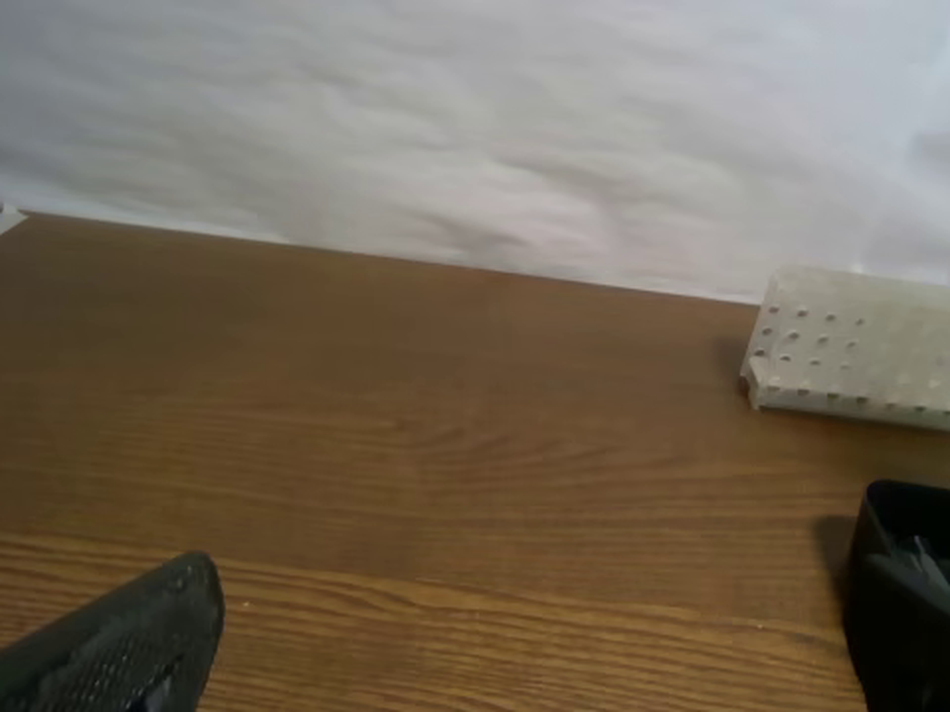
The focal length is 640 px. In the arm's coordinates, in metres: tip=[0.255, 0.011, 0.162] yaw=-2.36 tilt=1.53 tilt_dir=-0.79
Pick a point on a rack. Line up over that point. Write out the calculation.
Rack: pixel (891, 355)
Going straight down, the gripper lands: below the picture
Offset right in the picture ≈ 0.249 m
Offset up in the picture ≈ 0.345 m
Picture right, in the arm's axes = (cos(yaw), sin(yaw)) = (cos(-2.36), sin(-2.36)) = (-0.710, -0.704)
Picture up, in the arm's axes = (-sin(yaw), cos(yaw)) = (0.704, -0.710)
Move = offset right × picture right + offset up × picture up = 0.249 × (-0.710, -0.704) + 0.345 × (0.704, -0.710) = (0.066, -0.420) m
New position = tip + move = (0.255, 0.011) + (0.066, -0.420) = (0.321, -0.409) m
Length of the move = √(0.066² + (-0.420)²) = 0.425 m
Lined up to begin with (within 0.02 m)? 0.425 ≥ 0.02, so no
